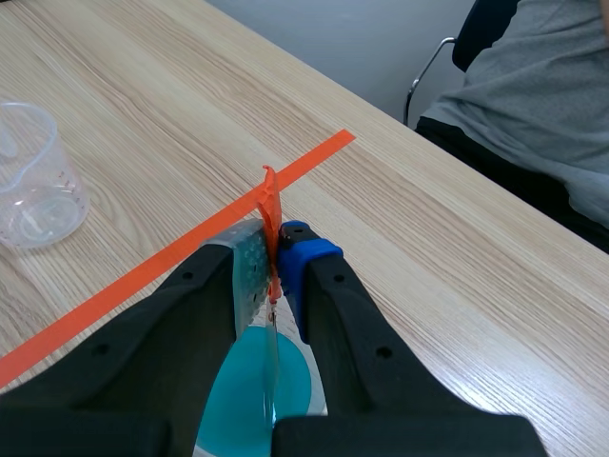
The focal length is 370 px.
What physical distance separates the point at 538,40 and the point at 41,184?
645mm

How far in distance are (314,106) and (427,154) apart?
147 mm

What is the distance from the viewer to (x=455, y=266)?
34.2 centimetres

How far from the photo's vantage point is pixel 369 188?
385mm

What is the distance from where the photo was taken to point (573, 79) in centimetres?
51.4

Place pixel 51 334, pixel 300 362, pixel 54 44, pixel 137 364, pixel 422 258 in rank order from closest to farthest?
pixel 137 364
pixel 300 362
pixel 51 334
pixel 422 258
pixel 54 44

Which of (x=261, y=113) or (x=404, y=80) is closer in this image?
(x=261, y=113)

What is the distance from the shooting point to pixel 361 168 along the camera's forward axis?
40.0 centimetres

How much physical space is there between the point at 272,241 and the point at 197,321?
1.74 inches

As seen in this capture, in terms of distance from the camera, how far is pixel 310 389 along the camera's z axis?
9.33 inches

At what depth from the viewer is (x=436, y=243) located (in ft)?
1.16

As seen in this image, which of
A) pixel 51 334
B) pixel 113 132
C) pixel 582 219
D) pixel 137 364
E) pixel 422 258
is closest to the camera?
pixel 137 364

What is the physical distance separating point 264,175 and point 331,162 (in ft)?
0.24

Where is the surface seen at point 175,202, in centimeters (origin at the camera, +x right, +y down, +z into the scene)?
(-12.7, -2.3, 35.2)

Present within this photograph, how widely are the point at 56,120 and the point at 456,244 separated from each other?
0.44 meters

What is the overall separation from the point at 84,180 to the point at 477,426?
1.307 feet

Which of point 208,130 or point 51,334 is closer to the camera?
point 51,334

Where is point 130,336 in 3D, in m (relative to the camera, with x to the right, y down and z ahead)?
(-0.032, 0.020, 0.066)

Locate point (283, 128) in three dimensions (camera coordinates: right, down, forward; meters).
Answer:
(-0.031, -0.112, 0.425)

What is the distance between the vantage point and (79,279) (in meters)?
0.30

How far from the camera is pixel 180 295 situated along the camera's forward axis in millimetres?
79

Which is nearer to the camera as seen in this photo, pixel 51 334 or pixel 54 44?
pixel 51 334

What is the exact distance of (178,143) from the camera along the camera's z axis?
1.297 feet
